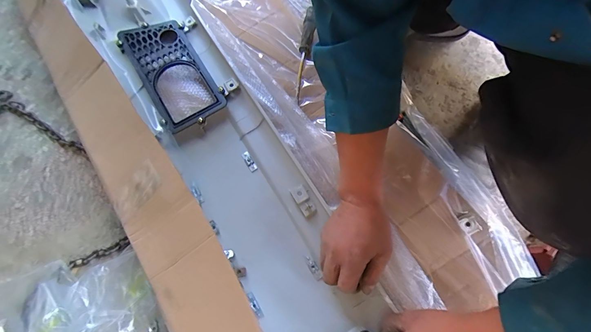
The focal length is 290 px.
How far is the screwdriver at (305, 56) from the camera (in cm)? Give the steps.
Edges: (312, 7), (297, 100)
Actual size parallel to the image plane ≈ 19.2 cm
Size in the image = √((312 − 297)² + (100 − 7)²) = 94 px
Depth = focal length × actual size / size in the image = 290 × 19.2 / 94 = 59.2 cm
